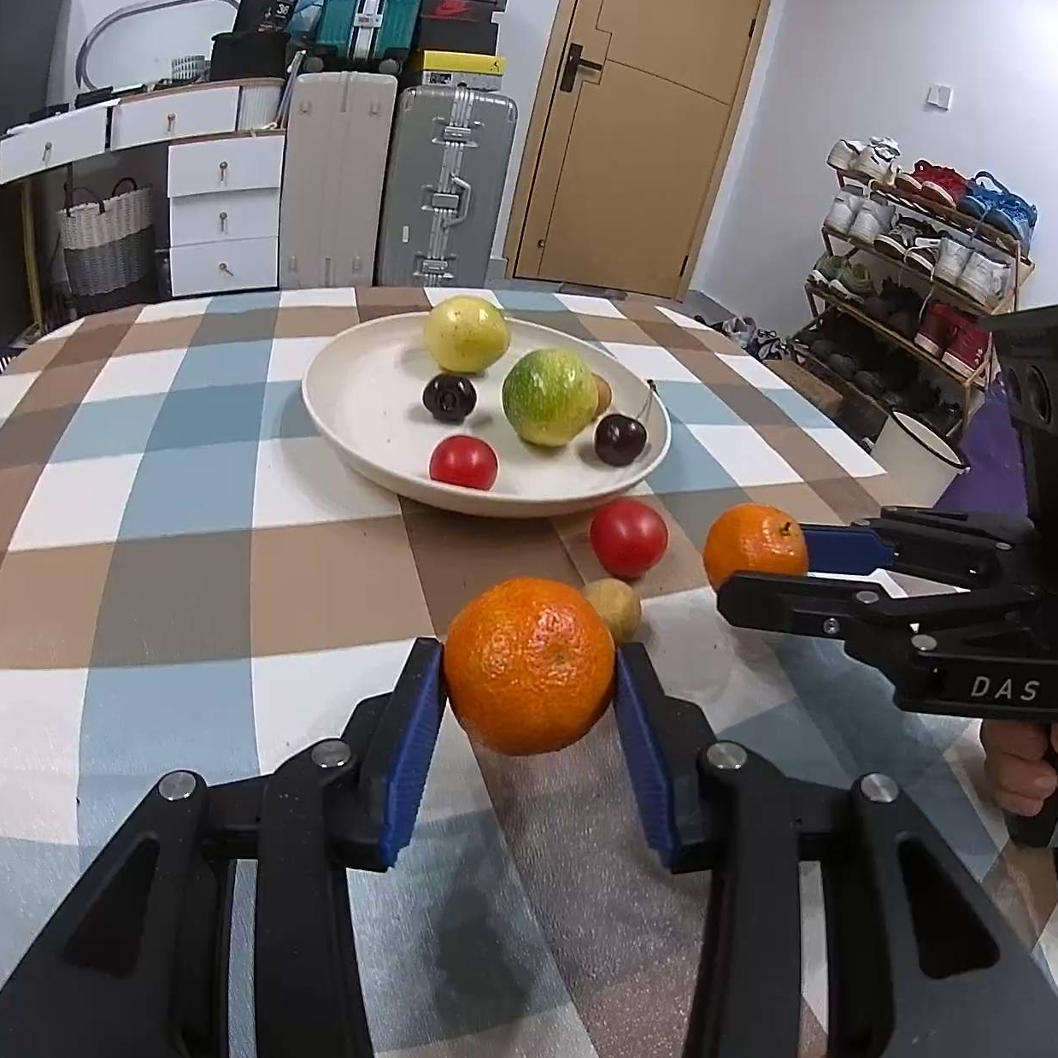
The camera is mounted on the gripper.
### The yellow round fruit seen at x=467, y=335 to the wide shallow cream plate seen at x=338, y=410, how far (m)? Round it. Leave out the unit.
0.09

### open gripper how much for the large green-yellow mottled round fruit seen at x=549, y=397 (m)? Round it. Leave out the unit.
0.05

### Can you tell how far the bench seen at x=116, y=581 is from the camera (m)? Round it. Leave out the unit.
0.16

### Test: the smooth shiny red cherry tomato width greater than 0.07 metres?
No.

### The large green-yellow mottled round fruit seen at x=549, y=397 — depth (m)? Round it. Leave out the unit.
0.24

